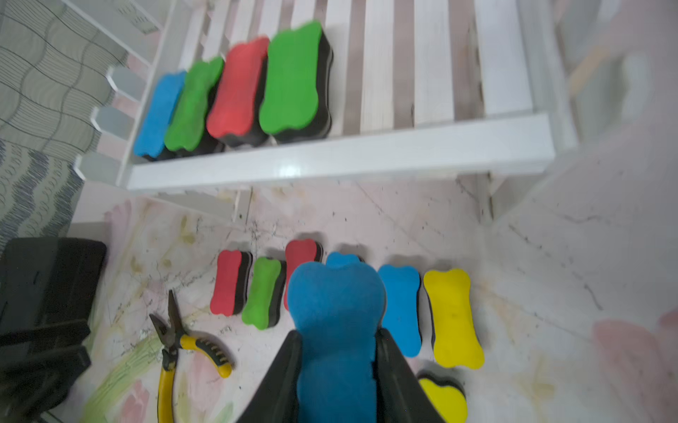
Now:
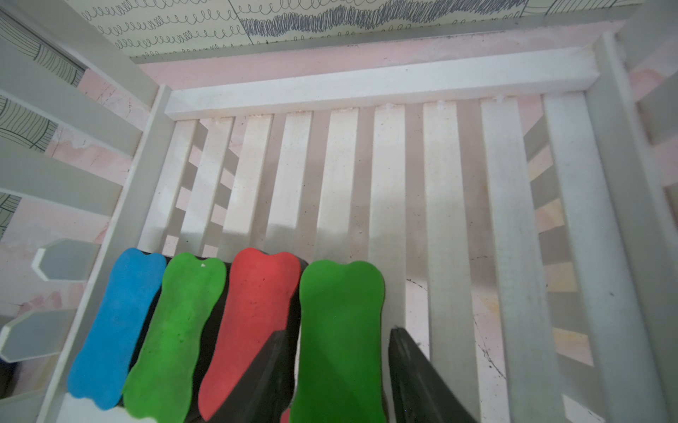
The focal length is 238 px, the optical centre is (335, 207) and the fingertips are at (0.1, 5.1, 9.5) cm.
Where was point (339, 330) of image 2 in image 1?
[290, 60]
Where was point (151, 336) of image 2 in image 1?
[179, 108]
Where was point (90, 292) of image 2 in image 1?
[142, 106]
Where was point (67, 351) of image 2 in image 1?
[132, 139]
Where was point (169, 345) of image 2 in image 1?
[189, 108]
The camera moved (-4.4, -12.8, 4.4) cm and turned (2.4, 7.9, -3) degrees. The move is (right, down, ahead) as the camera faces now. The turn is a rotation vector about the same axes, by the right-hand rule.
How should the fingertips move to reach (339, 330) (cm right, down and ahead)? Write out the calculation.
In image 1: (290, 60)
Lens distortion: small
With the camera's turn undone = (290, 60) rotated by (-2.4, -7.9, 3) degrees = (264, 66)
Shift in y = 66 - 330 = -264 px
Pixels from centre = 66 - 207 = -141 px
Depth = (focal length * move down - pixels from centre * move ahead) / shift = (238 * (-12.8) - (-141) * 4.4) / (-264) = (-3046.4 - (-620.4)) / (-264) = -2426 / (-264) = 9.2 cm
Right of the camera ≈ 0.2 cm
Down from the camera ≈ 4.5 cm
From the fingertips = (right, down, depth) - fingertips = (0.2, 4.5, 9.2) - (0.1, 5.1, 9.5) = (0.1, -0.6, -0.3) cm
Would the fingertips close on that exact spot? yes
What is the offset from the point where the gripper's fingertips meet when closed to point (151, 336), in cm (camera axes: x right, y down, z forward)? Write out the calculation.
In image 1: (179, 108)
Lens distortion: small
With the camera's turn undone = (179, 108) rotated by (-2.4, -7.9, 3) degrees = (137, 100)
Shift in y = 100 - 336 = -236 px
Pixels from centre = 100 - 207 = -107 px
Depth = (focal length * move down - pixels from centre * move ahead) / shift = (238 * (-12.8) - (-107) * 4.4) / (-236) = (-3046.4 - (-470.8)) / (-236) = -2575.6 / (-236) = 10.9 cm
Right of the camera ≈ -8.5 cm
Down from the camera ≈ 5.6 cm
From the fingertips = (right, down, depth) - fingertips = (-8.5, 5.6, 10.9) - (0.1, 5.1, 9.5) = (-8.6, 0.5, 1.4) cm
Would the fingertips close on that exact spot? no
